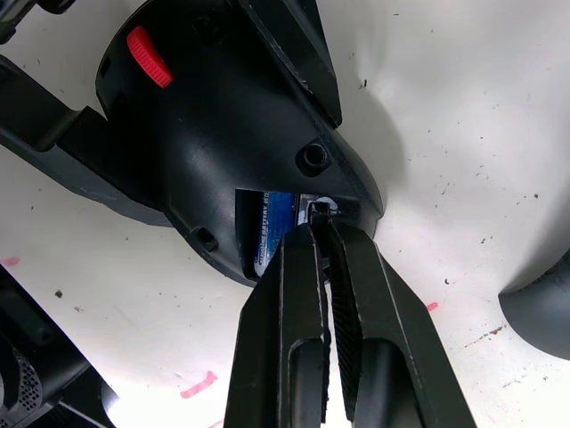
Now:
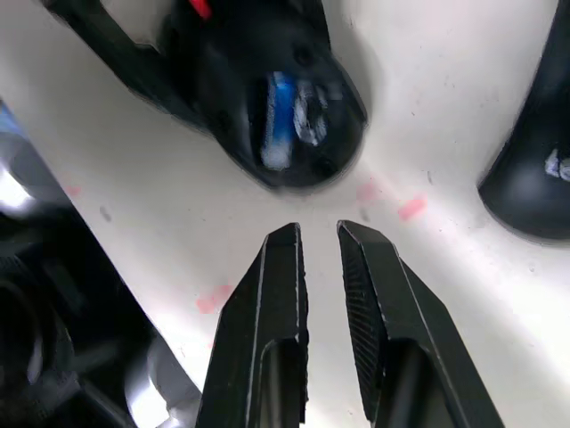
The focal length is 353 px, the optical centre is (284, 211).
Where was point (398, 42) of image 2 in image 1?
[427, 115]
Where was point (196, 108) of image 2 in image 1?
[161, 205]
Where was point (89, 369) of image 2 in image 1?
[60, 394]
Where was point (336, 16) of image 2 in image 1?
[346, 72]
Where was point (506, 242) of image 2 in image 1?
[523, 349]
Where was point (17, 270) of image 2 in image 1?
out of view
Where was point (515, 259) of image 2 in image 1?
[530, 366]
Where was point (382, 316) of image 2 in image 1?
on the gripper
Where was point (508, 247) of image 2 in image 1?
[525, 354]
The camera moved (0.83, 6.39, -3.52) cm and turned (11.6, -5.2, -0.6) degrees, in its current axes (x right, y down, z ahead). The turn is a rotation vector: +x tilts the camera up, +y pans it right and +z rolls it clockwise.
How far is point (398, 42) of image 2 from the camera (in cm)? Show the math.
In image 1: (427, 115)
Lens distortion: small
With the camera's turn undone = (427, 115) rotated by (-11.6, 5.2, 0.6) degrees = (461, 188)
Disparity in y = 188 - 42 = 146 px
Pixels from centre = 188 - 211 = -23 px
Depth = (focal length * move down - pixels from centre * move ahead) / disparity = (353 * 6.39 - (-23) * (-3.52)) / 146 = (2255.67 - 80.96) / 146 = 2174.71 / 146 = 14.9 cm
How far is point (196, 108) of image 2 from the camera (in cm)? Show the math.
In image 1: (161, 205)
Lens distortion: small
With the camera's turn undone = (161, 205) rotated by (-11.6, 5.2, 0.6) degrees = (194, 275)
Disparity in y = 275 - 108 = 167 px
Pixels from centre = 275 - 211 = 64 px
Depth = (focal length * move down - pixels from centre * move ahead) / disparity = (353 * 6.39 - 64 * (-3.52)) / 167 = (2255.67 - (-225.28)) / 167 = 2480.95 / 167 = 14.9 cm
